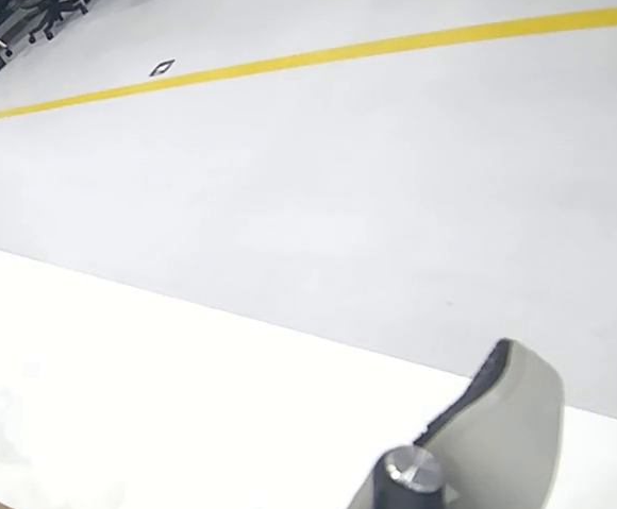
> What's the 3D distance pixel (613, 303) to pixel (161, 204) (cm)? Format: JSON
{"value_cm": 130.5}
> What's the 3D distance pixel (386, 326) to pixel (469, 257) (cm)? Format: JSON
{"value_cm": 24.9}
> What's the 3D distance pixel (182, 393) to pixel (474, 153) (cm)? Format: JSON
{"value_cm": 125.1}
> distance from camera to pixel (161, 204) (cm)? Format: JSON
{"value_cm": 177.2}
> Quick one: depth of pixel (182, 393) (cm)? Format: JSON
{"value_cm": 45.2}
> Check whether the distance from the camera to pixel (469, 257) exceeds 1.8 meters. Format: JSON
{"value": false}
